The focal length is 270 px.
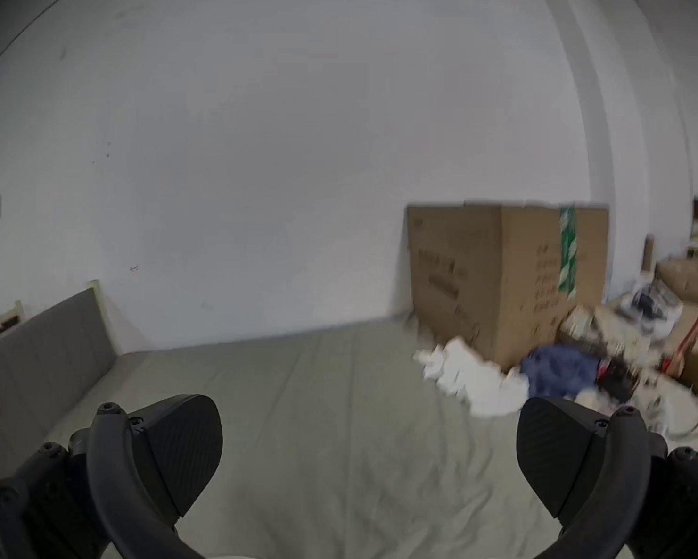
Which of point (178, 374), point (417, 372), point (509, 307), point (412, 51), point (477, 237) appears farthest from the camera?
point (412, 51)

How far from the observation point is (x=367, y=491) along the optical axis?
39.7 cm

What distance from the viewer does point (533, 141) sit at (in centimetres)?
113.4

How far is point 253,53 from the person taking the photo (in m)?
0.837

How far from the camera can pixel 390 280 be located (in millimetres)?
1195

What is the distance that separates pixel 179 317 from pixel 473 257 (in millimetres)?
1200

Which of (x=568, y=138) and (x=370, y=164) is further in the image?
(x=568, y=138)

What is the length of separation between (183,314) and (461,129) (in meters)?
1.541

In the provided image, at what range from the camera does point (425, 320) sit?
1.076 metres

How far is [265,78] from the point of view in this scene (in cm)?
88.0

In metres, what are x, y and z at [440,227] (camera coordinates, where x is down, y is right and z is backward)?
(-0.170, 0.300, -0.833)

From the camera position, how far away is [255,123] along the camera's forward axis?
929mm

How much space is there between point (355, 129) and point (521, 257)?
820 mm

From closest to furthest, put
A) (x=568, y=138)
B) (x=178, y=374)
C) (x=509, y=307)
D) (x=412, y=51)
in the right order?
(x=509, y=307), (x=178, y=374), (x=412, y=51), (x=568, y=138)

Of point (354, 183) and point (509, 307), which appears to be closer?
point (509, 307)

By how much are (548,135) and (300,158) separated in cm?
142.0

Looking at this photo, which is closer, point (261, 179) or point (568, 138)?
point (261, 179)

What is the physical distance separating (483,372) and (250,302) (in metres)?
0.926

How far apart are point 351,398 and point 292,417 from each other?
0.530 ft

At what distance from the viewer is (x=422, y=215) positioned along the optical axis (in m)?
0.952

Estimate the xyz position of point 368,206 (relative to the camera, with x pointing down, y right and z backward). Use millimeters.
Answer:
(-306, 79, -1095)

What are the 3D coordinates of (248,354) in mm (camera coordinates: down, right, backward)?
(287, -390, -971)

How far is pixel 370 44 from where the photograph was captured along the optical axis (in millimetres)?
899
